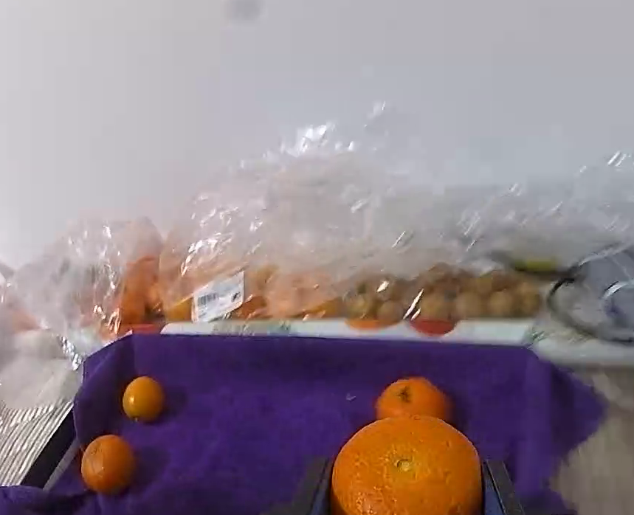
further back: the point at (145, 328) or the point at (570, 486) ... The point at (145, 328).
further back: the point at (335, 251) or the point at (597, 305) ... The point at (335, 251).
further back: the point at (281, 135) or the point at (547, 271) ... The point at (281, 135).
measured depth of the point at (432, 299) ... 34.4 centimeters.
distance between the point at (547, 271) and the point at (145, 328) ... 34.6 centimeters.
